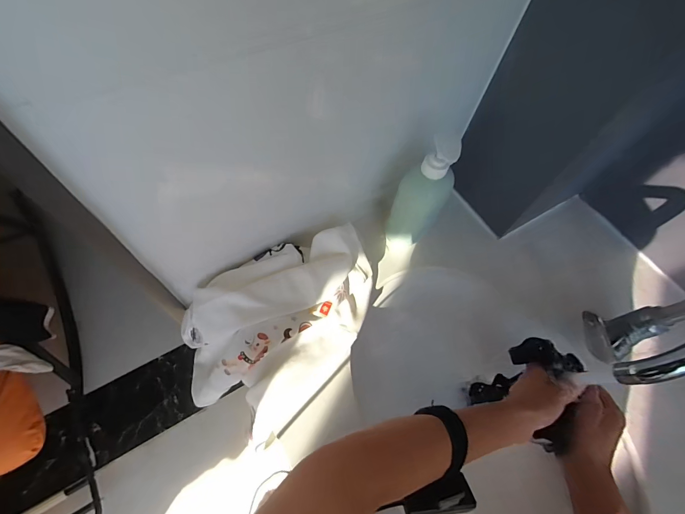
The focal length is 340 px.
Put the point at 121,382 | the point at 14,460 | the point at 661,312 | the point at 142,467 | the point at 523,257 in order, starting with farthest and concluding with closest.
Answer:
the point at 121,382
the point at 142,467
the point at 14,460
the point at 523,257
the point at 661,312

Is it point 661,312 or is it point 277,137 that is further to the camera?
point 277,137

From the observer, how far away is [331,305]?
51.8 centimetres

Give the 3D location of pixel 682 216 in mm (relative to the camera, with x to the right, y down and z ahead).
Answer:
(597, -70, 632)

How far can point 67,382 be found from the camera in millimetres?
1119

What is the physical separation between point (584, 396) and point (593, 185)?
0.431 m

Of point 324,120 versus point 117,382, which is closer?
point 324,120

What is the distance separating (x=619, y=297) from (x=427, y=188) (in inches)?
17.06

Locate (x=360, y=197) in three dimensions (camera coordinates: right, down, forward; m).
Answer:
(0.033, -0.115, 0.669)

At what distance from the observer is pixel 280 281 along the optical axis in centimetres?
50.9

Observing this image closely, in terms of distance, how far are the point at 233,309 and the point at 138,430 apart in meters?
1.045

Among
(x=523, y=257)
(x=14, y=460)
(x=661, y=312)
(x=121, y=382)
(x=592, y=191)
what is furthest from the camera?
(x=121, y=382)

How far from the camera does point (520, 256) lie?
0.608 meters

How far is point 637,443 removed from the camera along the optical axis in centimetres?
49.2

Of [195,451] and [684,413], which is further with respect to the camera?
[195,451]

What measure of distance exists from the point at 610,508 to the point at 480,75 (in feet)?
1.817

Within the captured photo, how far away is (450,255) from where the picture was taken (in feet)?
2.156

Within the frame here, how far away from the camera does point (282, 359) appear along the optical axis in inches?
19.03

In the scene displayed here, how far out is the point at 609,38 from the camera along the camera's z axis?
1.523 ft

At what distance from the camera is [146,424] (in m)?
1.167

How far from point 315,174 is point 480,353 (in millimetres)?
477

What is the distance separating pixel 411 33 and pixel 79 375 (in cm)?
145.8

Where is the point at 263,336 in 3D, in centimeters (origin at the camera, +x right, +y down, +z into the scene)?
(-11.5, 11.6, 48.3)
